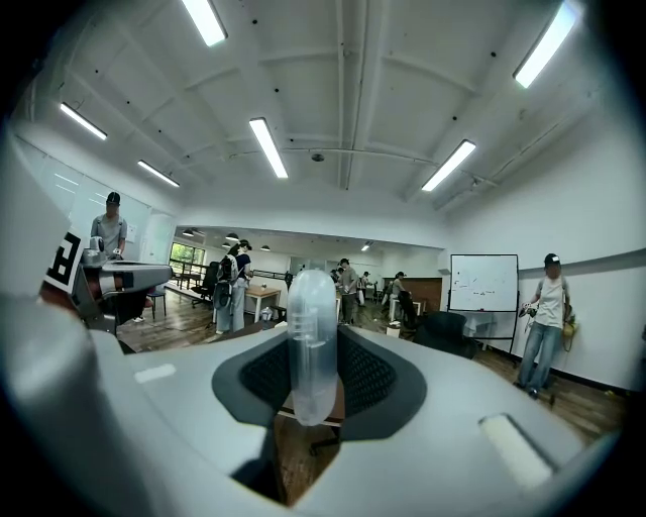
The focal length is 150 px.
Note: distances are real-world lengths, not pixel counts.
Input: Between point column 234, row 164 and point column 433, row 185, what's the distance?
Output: 13.8 feet
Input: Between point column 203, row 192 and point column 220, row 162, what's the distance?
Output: 5.0 feet
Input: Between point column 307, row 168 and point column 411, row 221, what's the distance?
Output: 8.9 feet
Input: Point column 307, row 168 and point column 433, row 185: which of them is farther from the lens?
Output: point column 307, row 168
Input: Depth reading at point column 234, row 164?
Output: 10.1 feet
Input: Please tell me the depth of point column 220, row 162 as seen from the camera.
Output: 9.7 feet
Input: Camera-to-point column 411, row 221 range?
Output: 10.9 feet
